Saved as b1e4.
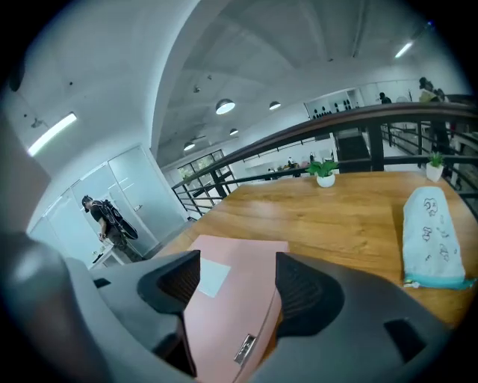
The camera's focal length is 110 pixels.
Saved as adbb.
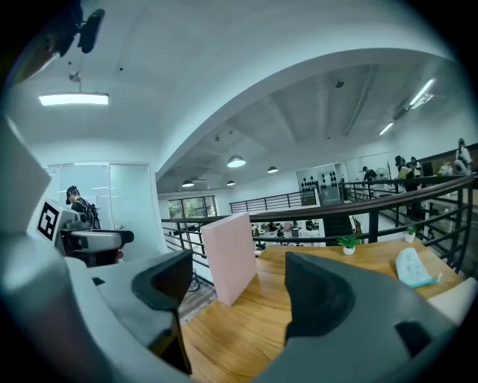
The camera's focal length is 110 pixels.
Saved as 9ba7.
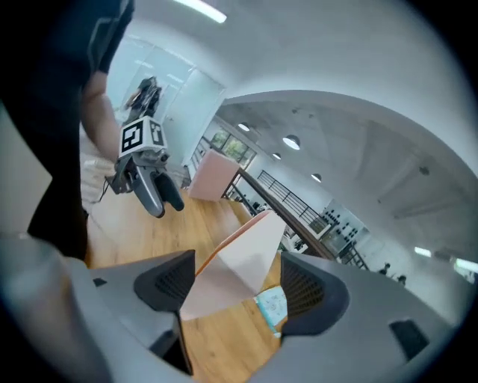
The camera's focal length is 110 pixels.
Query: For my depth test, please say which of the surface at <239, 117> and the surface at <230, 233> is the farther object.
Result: surface at <239, 117>
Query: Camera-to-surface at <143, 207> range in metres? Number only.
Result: 0.42
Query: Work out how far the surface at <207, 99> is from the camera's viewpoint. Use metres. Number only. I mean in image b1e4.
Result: 3.35
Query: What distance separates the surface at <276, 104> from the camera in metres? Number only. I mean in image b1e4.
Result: 3.79
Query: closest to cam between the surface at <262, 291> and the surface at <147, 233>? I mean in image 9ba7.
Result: surface at <147, 233>
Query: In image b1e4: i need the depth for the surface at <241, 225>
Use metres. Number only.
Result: 0.37
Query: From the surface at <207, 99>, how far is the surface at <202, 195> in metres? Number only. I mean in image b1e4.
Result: 4.98
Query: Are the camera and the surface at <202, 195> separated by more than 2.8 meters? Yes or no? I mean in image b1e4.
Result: Yes
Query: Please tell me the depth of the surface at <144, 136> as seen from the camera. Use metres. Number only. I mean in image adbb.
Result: 2.13
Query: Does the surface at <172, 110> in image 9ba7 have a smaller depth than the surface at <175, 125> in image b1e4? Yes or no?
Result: Yes
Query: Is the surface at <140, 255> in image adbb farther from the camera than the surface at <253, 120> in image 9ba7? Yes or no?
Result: No
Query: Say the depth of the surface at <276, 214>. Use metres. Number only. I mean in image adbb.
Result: 0.87
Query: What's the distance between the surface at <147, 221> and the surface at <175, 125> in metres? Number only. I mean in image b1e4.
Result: 3.91
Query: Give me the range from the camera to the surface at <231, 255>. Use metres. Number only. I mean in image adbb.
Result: 0.38
